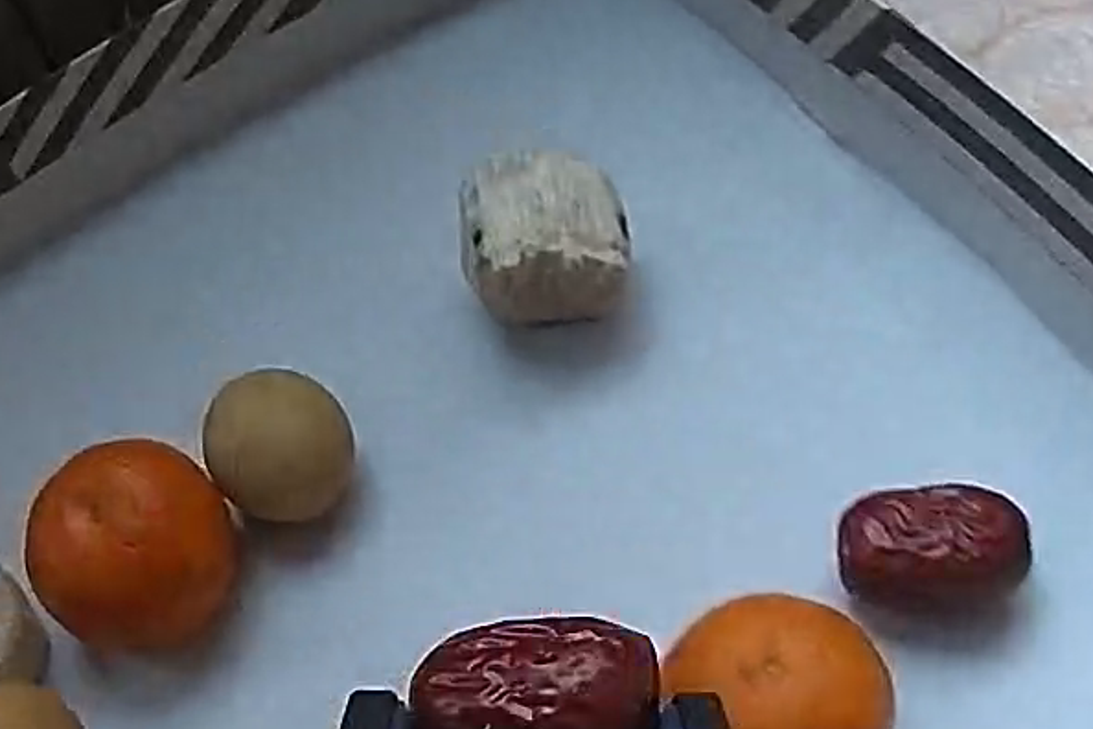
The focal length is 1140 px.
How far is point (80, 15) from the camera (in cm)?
29.0
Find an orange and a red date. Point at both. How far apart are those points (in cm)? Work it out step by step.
Orange: pixel (803, 683), depth ≈ 13.4 cm
Red date: pixel (538, 709), depth ≈ 11.5 cm
Offset in the image plane ≈ 3.3 cm
Depth offset = 13.4 - 11.5 = 1.9 cm
Distance = sqrt(offset in the image plane^2 + depth offset^2) = sqrt(3.3^2 + 1.9^2) = 3.8 cm
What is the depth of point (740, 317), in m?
0.192
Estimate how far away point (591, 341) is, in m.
0.196
